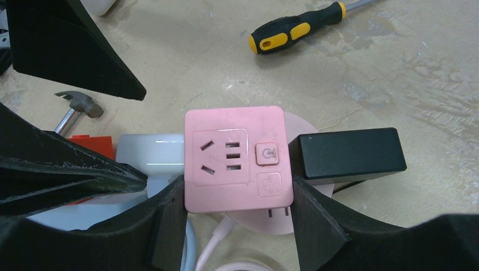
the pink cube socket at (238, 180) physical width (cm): 5.8
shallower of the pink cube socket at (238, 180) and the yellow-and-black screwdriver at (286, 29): pink cube socket
